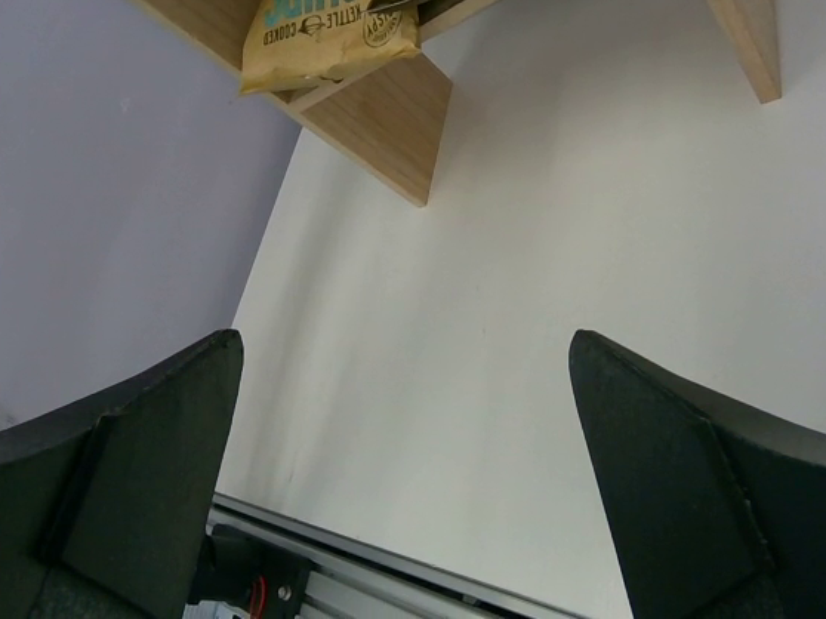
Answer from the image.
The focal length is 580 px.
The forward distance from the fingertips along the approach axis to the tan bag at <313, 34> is 382 mm.
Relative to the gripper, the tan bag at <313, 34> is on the left.
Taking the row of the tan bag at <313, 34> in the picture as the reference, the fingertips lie below it.
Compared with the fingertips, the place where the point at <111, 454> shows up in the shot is lower.
